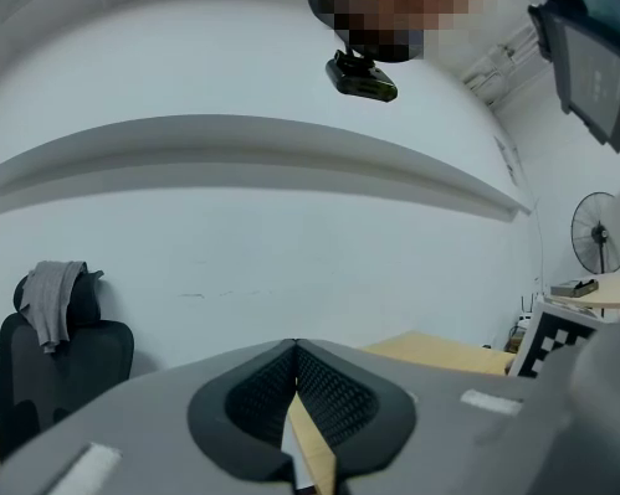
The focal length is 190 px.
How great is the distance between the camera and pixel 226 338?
50.8cm

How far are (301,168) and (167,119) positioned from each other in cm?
50.1

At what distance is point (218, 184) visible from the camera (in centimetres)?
59.4

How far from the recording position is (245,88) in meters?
0.508

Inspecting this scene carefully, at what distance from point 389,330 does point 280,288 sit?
489 mm

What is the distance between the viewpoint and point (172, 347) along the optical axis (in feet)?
1.455

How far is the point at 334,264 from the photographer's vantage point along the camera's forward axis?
0.679 m

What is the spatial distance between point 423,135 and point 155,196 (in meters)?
1.176

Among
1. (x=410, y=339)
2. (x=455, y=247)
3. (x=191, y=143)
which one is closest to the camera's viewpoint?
(x=191, y=143)

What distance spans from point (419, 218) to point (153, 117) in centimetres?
117.6

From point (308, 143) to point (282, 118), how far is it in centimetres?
16.0

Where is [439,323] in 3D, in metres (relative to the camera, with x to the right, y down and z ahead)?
(0.670, 0.385, 0.823)

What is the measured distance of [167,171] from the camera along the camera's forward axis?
1.765 feet

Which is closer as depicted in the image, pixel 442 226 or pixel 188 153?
pixel 188 153

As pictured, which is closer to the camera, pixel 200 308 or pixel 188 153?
pixel 200 308

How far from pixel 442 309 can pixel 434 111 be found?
1195 mm

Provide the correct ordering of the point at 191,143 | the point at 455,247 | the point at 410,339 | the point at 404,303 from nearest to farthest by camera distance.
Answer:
the point at 191,143
the point at 410,339
the point at 404,303
the point at 455,247

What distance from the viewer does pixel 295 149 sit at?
0.694 m

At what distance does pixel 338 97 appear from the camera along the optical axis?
0.634 meters

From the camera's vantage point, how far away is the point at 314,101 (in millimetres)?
588

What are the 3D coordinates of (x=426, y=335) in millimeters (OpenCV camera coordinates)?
(489, 363, 668)

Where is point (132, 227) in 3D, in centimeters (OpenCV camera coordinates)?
(-57.7, -7.0, 46.6)
